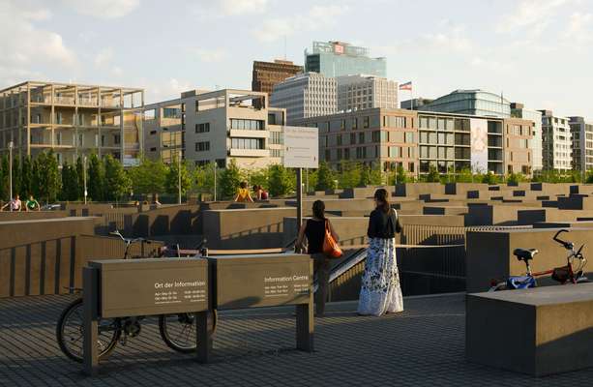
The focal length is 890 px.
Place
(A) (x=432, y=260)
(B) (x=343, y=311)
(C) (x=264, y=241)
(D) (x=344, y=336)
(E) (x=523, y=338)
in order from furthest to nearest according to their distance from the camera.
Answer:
(C) (x=264, y=241) → (A) (x=432, y=260) → (B) (x=343, y=311) → (D) (x=344, y=336) → (E) (x=523, y=338)

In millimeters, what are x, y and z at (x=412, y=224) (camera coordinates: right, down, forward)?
(2802, 759, 21391)

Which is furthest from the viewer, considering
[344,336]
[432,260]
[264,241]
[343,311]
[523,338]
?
[264,241]

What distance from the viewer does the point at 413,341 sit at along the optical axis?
431 inches

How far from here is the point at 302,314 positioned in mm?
10312

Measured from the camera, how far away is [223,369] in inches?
368

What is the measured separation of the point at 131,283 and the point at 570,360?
4.60 m

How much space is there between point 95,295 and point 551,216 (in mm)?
17904

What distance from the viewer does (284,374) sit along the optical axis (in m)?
9.02

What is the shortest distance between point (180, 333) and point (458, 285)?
983 cm

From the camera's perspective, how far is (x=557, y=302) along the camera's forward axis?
921 cm

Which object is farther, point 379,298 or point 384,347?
point 379,298

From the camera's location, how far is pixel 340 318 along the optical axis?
42.2ft

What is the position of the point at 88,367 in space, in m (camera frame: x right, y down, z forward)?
(-2.11, 1.76, 9.01)

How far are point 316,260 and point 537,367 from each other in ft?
15.1

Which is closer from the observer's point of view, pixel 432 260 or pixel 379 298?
pixel 379 298

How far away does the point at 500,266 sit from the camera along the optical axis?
14.0 meters

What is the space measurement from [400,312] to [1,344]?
5.76 m

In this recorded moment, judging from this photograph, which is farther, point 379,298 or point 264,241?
point 264,241

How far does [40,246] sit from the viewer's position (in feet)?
54.3

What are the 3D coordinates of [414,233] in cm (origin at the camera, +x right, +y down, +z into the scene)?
(278, 95, 2088)

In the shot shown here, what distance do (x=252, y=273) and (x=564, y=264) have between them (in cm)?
671

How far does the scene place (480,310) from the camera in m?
9.54
